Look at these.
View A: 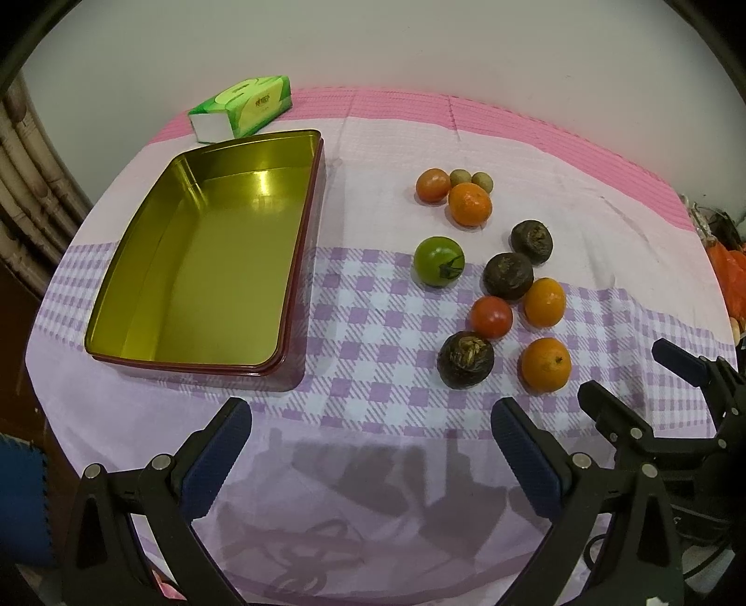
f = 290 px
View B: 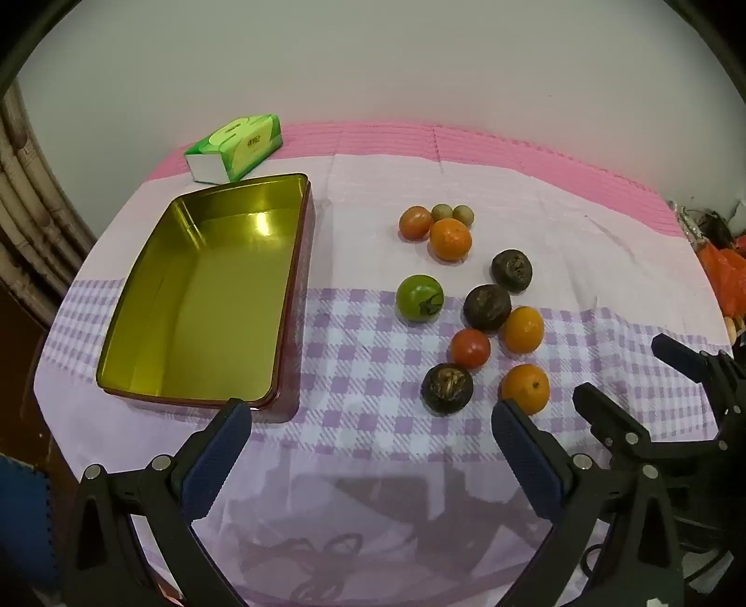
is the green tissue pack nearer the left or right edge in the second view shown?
Left.
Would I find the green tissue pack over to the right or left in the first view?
Left.
